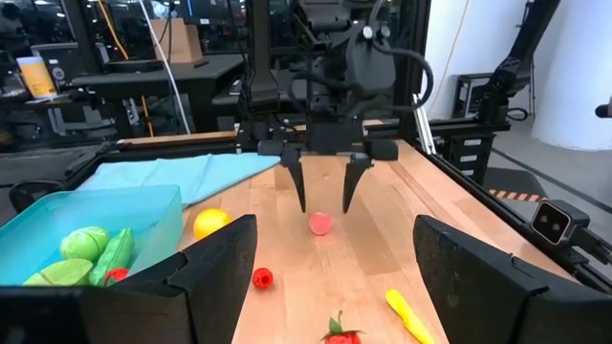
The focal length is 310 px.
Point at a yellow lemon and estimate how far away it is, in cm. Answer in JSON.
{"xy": [213, 219], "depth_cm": 40.8}
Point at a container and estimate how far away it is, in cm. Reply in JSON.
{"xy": [141, 208], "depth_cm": 45.0}
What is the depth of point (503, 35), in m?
3.153
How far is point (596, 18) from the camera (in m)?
2.516
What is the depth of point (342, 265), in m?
0.387
